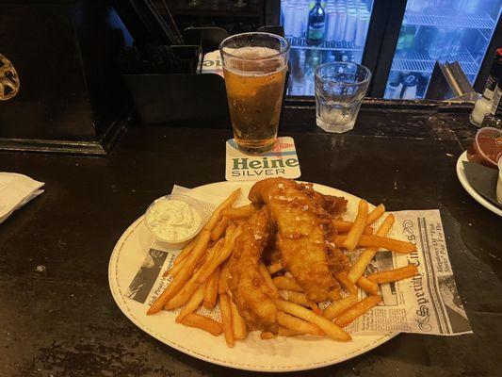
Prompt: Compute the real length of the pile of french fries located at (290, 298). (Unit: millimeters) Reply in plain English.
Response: I'd guess 255 mm.

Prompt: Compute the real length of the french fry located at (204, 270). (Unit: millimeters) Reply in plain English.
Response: I'd guess 104 mm.

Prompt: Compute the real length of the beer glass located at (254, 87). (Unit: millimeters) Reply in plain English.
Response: I'd guess 146 mm.

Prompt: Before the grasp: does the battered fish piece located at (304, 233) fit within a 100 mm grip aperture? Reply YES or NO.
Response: YES

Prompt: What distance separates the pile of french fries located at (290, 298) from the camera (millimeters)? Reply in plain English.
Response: About 621 mm from the camera.

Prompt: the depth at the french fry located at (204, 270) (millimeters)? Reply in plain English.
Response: 643 mm.

